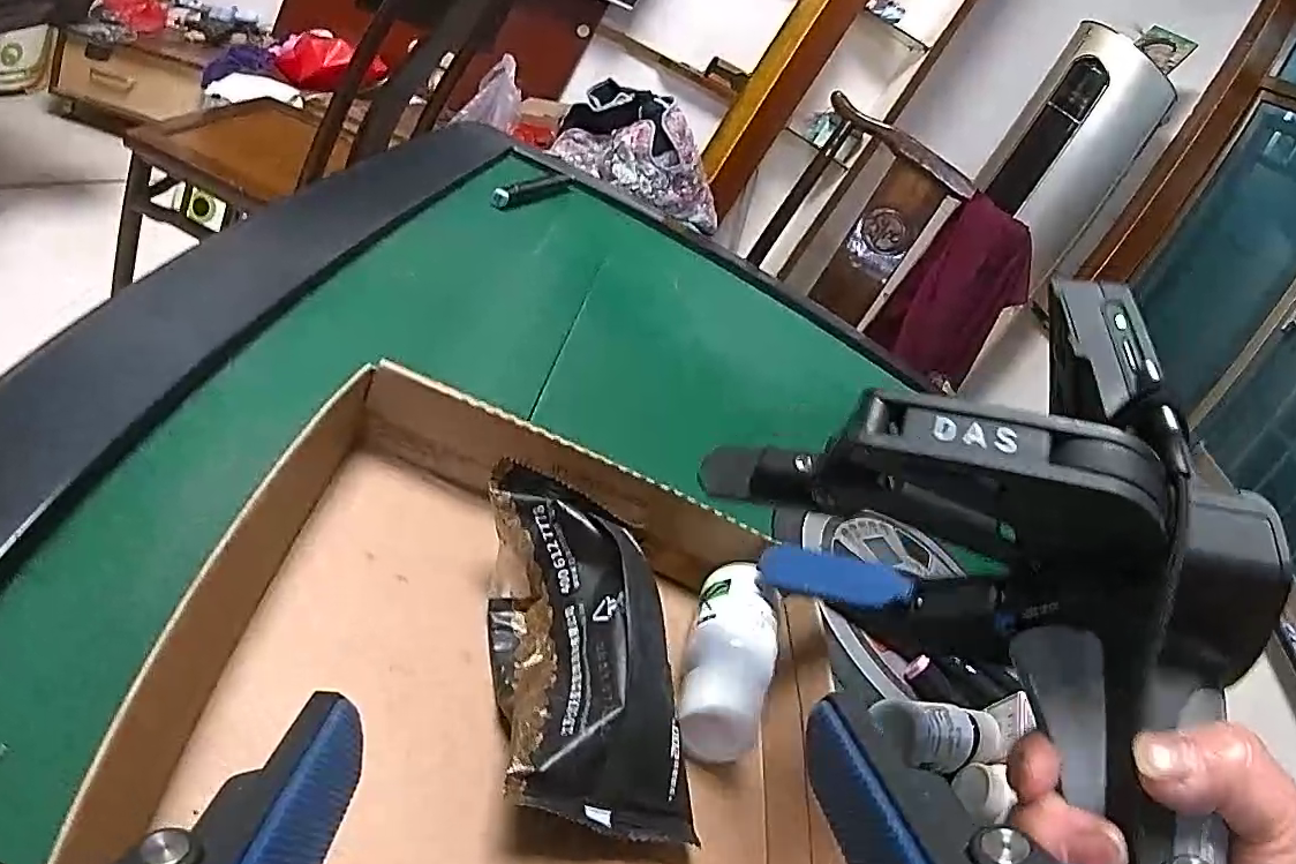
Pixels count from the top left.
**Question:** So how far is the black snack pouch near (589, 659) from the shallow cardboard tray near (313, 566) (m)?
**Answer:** About 0.094 m

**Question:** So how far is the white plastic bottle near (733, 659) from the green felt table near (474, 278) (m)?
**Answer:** About 0.285 m

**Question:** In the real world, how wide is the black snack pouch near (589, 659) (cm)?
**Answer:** About 5.5 cm

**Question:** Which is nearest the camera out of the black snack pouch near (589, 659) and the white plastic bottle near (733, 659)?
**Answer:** The black snack pouch

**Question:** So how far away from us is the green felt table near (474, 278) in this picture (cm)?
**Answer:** About 40.9 cm

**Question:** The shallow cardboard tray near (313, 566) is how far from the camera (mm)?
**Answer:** About 216 mm

